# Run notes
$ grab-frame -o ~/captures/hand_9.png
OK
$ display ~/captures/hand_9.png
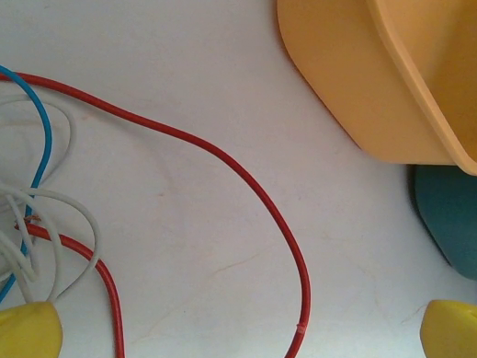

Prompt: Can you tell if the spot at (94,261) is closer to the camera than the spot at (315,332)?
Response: Yes.

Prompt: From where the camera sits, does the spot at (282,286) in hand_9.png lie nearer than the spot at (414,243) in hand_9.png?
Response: Yes.

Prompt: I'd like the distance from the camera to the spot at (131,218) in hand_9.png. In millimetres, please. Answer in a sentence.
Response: The depth is 143 mm.

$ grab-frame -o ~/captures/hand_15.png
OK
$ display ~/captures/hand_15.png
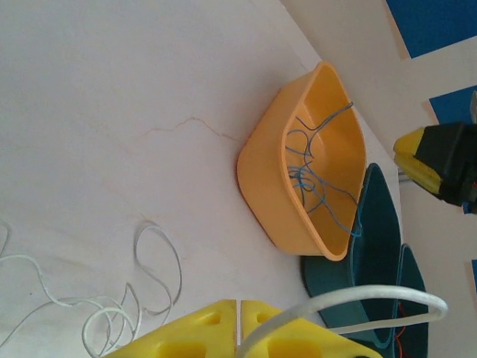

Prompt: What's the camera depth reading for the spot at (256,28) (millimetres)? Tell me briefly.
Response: Approximately 468 mm.

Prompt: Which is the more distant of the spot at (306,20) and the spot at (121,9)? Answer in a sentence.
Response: The spot at (306,20) is further.

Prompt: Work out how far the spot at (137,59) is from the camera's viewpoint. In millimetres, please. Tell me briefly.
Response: Roughly 294 mm.

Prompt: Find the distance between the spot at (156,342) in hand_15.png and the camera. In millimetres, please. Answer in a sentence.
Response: The depth is 69 mm.

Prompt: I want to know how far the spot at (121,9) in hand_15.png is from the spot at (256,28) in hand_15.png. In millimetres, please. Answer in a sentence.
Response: They're about 221 mm apart.

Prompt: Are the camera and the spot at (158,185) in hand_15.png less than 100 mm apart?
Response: No.

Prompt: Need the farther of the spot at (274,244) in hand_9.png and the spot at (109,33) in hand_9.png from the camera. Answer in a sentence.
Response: My answer is the spot at (274,244) in hand_9.png.

